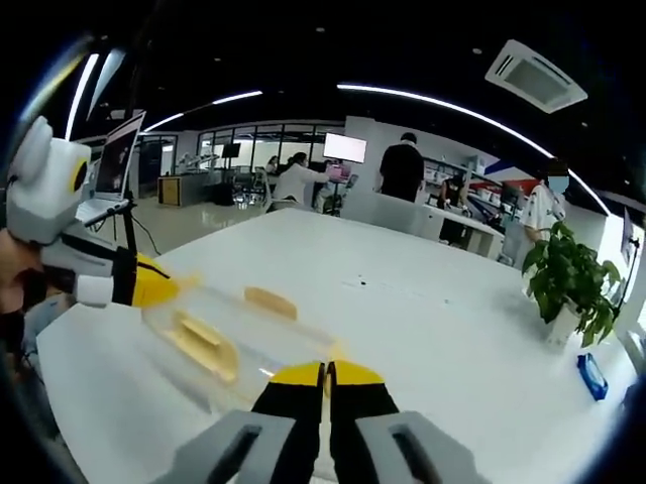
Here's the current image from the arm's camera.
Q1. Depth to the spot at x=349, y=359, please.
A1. around 0.26 m

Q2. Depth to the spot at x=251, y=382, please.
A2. around 0.18 m

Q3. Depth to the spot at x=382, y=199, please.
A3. around 0.98 m

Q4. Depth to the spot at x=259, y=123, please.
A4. around 4.20 m

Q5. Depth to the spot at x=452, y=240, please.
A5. around 2.94 m

